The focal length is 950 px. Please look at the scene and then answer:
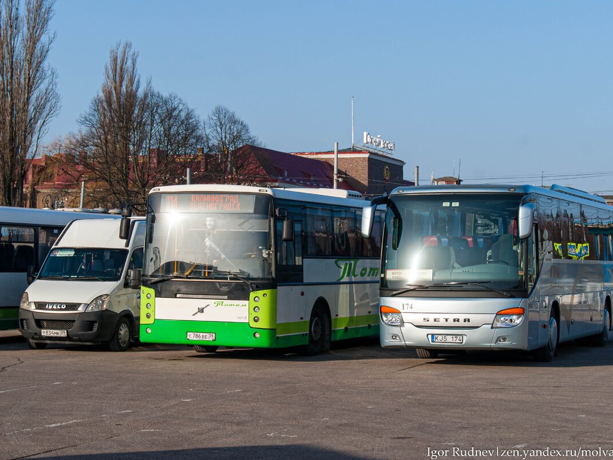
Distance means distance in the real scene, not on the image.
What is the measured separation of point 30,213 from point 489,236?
11336mm

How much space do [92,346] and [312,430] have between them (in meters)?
11.7

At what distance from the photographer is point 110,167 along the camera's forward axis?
6079 cm

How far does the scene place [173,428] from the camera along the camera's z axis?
9.41 metres

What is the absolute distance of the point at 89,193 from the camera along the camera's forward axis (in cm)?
6141

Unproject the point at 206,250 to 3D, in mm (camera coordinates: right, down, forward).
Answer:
(-1742, 348, 16445)

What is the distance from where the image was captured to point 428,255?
15.3 m

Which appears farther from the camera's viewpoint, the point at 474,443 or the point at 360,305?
the point at 360,305

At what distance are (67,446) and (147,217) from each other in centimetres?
891

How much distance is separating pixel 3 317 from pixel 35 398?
9358 mm

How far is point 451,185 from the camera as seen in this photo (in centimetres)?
1578

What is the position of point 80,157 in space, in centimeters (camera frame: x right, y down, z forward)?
(-1478, -471, 6178)

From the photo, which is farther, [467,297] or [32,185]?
[32,185]

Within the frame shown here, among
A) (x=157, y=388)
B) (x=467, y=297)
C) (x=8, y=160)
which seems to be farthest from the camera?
(x=8, y=160)

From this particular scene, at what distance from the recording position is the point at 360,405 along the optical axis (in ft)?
36.4

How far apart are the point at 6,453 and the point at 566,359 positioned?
12316 mm

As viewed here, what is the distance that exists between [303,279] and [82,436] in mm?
8841

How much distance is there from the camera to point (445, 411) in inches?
422

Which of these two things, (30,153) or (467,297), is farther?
(30,153)

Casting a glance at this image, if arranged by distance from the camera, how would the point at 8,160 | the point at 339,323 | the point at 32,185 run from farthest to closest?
1. the point at 32,185
2. the point at 8,160
3. the point at 339,323

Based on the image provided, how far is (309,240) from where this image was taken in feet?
58.5

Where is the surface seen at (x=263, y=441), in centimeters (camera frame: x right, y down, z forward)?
(-40, 195, 873)

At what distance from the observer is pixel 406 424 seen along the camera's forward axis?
9809 mm
